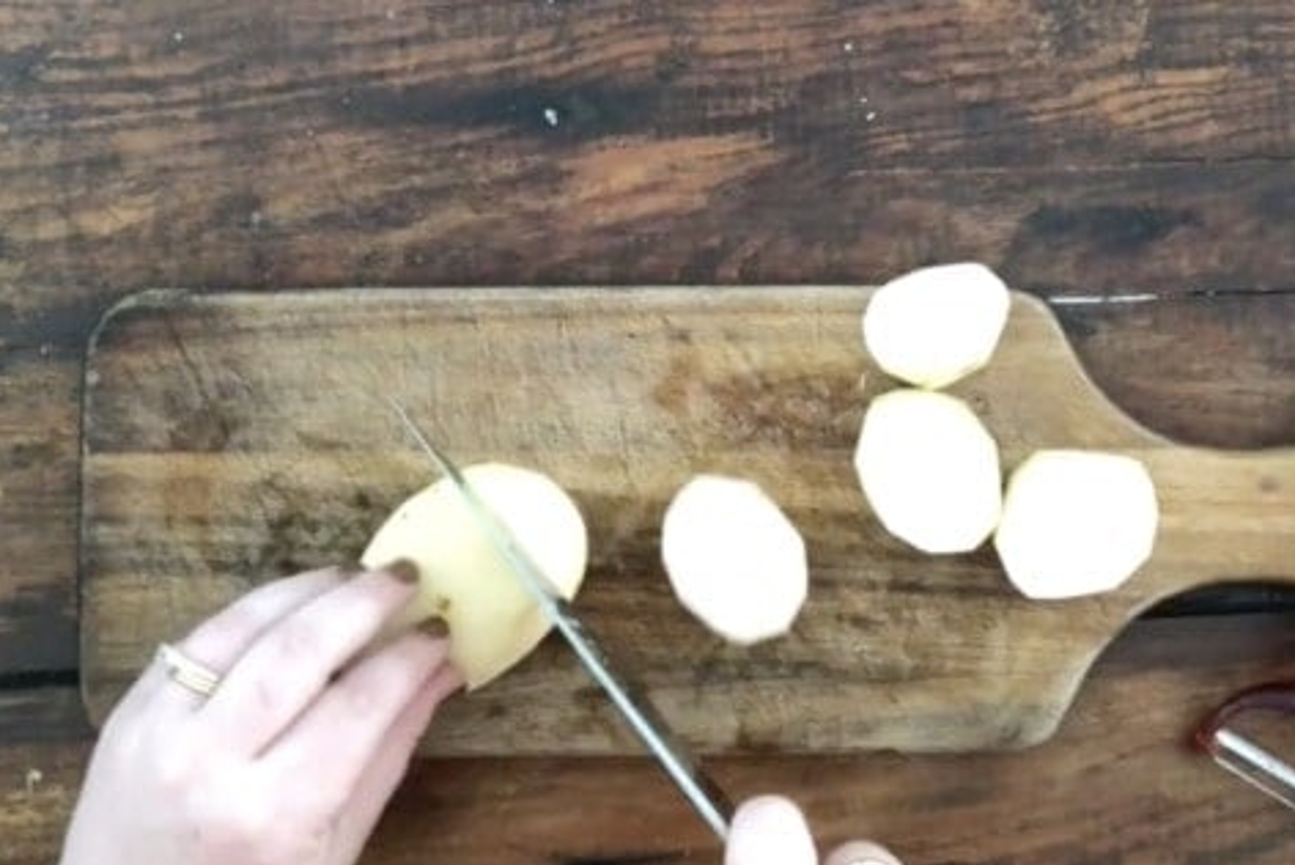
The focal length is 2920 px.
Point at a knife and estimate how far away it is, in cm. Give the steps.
Location: (585, 649)
Edge pixels: (393, 402), (722, 836)
Span in the image = √((722 − 393)² + (836 − 402)²) = 545 px
Actual span ≈ 17.9 cm
Distance = focal length × actual span / span in the image = 2920 × 17.9 / 545 = 95.9 cm
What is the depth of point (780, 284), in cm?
103.1
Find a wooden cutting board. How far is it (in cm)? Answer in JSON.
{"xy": [618, 432], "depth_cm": 101.2}
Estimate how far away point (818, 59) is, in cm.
103.8
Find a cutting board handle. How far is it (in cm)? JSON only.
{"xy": [1293, 509], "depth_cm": 101.8}
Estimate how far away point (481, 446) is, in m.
1.01
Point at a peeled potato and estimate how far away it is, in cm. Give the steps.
Location: (478, 564)
Edge pixels: (454, 663), (519, 468)
Span in the image = √((519 − 454)² + (663 − 468)²) = 206 px
Actual span ≈ 6.9 cm
Distance = focal length × actual span / span in the image = 2920 × 6.9 / 206 = 97.8 cm
